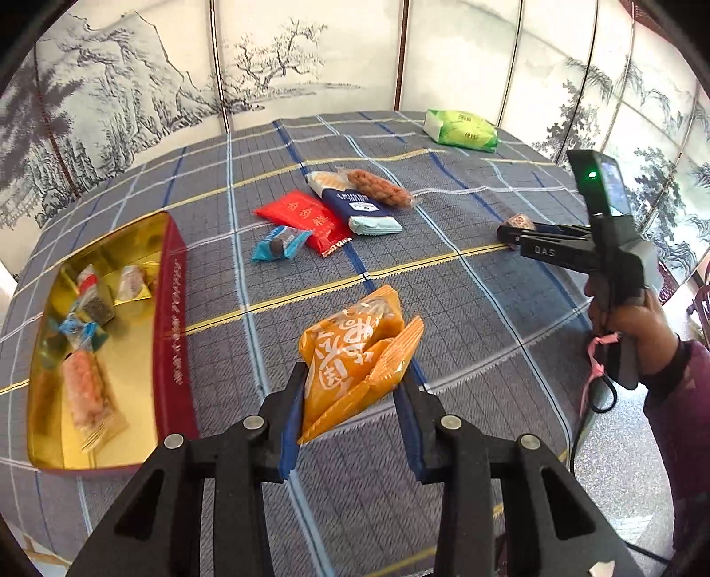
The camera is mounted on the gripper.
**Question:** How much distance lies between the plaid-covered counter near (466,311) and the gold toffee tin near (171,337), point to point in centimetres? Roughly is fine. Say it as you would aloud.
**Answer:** Twenty-three centimetres.

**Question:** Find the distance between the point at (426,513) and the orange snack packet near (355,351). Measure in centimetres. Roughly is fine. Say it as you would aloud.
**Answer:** Thirteen centimetres.

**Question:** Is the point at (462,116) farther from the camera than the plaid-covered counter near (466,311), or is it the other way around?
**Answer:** The point at (462,116).

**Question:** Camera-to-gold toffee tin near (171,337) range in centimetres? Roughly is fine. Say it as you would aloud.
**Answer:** Sixteen centimetres.

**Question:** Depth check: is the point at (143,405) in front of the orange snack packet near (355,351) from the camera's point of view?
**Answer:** No.

